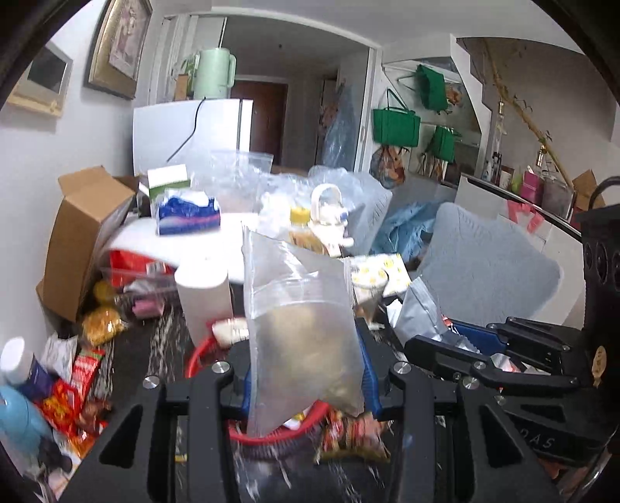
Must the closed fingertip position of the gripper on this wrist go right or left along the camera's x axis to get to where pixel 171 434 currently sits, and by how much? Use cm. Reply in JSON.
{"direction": "left", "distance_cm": 4.7}

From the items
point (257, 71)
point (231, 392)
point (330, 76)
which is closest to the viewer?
point (231, 392)

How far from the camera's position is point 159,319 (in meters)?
0.37

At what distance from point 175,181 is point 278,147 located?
3.42m

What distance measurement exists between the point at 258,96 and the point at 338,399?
4.01m

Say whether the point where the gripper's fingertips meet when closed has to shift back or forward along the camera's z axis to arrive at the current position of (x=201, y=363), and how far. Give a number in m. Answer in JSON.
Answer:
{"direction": "forward", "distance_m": 0.133}

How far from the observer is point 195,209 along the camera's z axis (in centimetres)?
45.8

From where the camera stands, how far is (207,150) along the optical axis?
0.82 metres

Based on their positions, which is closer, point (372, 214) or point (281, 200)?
point (281, 200)

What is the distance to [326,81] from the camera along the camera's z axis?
2443mm

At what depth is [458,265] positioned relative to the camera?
23.21 inches

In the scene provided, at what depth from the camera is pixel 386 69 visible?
1.48 metres

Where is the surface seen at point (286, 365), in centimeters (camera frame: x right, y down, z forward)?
(-0.9, 4.1, 8.8)

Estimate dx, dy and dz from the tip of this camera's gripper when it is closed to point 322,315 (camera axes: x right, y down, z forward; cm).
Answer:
(0.5, -1.4, -3.9)

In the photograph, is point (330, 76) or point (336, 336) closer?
point (336, 336)

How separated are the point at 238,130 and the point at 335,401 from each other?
1.01 meters

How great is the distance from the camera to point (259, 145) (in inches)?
134.99

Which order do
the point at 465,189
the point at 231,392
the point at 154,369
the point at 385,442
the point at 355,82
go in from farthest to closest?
the point at 355,82 > the point at 465,189 > the point at 154,369 > the point at 385,442 > the point at 231,392

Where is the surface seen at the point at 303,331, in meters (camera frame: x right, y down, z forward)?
(-0.002, 0.027, 0.090)

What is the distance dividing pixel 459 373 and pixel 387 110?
2.01 meters

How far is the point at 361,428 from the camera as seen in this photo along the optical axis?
0.21 meters

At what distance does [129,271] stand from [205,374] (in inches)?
15.83

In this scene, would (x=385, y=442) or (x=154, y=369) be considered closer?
(x=385, y=442)

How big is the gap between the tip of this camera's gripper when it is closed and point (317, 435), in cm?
21.2

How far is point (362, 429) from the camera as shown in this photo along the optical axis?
205 mm

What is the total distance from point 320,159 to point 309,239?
2.89 meters

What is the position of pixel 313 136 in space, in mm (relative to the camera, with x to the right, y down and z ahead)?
(63, -1700, 2897)
